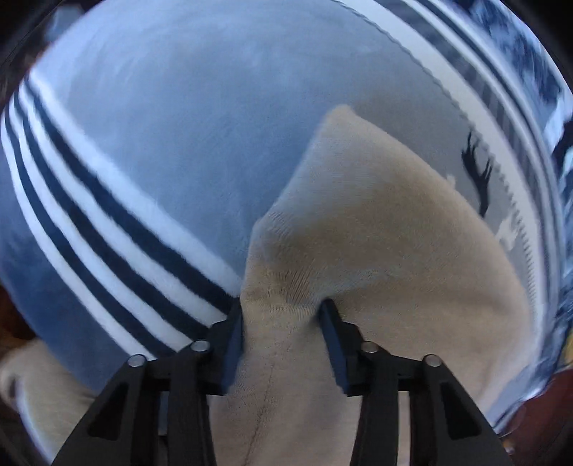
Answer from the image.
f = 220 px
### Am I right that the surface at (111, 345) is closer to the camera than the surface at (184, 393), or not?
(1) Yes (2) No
(2)

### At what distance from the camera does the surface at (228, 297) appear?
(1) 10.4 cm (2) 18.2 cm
(1)

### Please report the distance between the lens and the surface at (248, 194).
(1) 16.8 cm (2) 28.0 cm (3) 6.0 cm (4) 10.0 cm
(4)

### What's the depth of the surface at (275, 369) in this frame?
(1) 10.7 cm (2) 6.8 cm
(1)

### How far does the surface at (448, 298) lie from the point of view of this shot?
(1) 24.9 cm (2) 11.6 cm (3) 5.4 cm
(2)

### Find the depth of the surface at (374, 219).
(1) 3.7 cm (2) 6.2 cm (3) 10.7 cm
(3)

